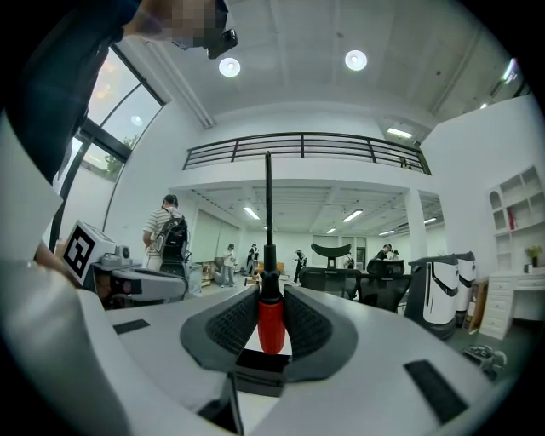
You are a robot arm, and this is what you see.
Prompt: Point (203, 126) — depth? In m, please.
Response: ~3.38 m

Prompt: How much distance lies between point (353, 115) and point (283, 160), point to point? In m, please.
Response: ~2.90 m

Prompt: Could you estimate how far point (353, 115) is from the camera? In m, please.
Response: ~2.72 m

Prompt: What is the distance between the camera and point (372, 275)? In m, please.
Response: ~0.90 m

